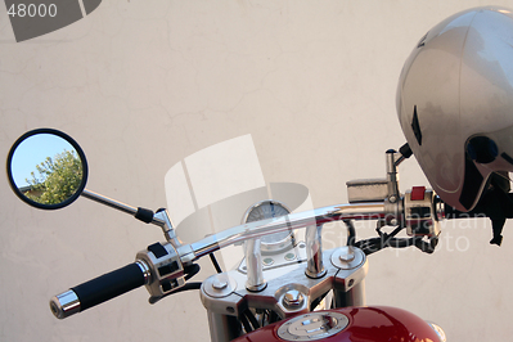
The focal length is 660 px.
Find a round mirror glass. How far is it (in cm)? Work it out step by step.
Location: (46, 169)
Endpoints: (16, 142), (77, 196)
Span in the image = √((77 - 16)² + (196 - 142)²) = 81 px
Physical span ≈ 11.4 cm
Distance = focal length · physical span / span in the image = 660 · 11.4 / 81 = 92.9 cm
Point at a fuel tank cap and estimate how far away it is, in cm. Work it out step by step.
Location: (313, 327)
Endpoints: (277, 333), (347, 320)
Span in the image = √((347 - 277)² + (333 - 320)²) = 71 px
Physical span ≈ 9.7 cm
Distance = focal length · physical span / span in the image = 660 · 9.7 / 71 = 90.2 cm
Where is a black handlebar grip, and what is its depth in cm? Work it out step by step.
Location: (99, 289)
Endpoints: (52, 310), (145, 270)
Span in the image = √((145 - 52)² + (310 - 270)²) = 101 px
Physical span ≈ 13.0 cm
Distance = focal length · physical span / span in the image = 660 · 13.0 / 101 = 85.0 cm
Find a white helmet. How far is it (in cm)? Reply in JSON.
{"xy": [503, 106], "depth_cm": 77.1}
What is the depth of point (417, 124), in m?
0.845
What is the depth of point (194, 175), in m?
1.027
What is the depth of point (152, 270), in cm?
86.6
